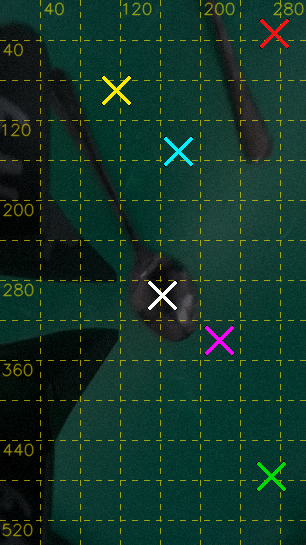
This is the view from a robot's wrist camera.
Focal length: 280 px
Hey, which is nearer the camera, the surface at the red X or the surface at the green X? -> The surface at the red X.
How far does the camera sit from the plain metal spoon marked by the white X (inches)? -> 6.8 inches.
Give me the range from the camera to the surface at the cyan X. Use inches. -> 6.6 inches.
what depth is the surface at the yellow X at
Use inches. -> 6.5 inches.
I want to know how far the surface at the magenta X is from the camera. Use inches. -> 7.3 inches.
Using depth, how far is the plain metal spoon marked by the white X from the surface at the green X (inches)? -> 6.2 inches.
